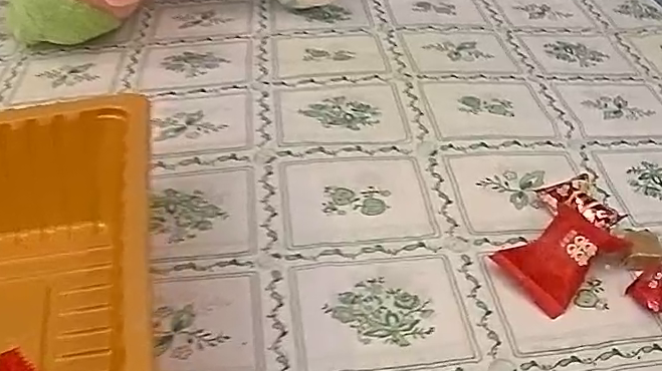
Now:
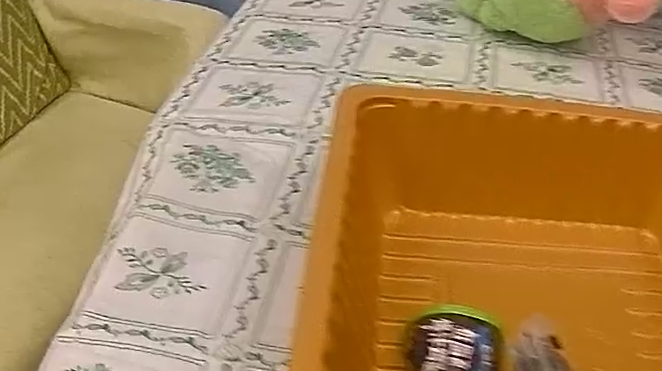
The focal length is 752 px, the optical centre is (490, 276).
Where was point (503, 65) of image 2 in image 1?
[28, 79]
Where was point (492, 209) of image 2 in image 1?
out of view
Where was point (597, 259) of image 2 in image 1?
[42, 264]
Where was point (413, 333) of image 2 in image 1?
out of view
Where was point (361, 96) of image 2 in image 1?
out of view
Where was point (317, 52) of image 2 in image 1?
out of view
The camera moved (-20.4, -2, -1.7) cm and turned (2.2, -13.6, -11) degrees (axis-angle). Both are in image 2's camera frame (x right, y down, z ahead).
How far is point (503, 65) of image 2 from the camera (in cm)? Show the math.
In image 1: (28, 79)
Lens distortion: too large to triangulate
Depth by eye ≈ 55.8 cm
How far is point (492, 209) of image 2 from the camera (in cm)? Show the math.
In image 1: out of view, so can't triangulate
Depth by eye ≈ 42.1 cm
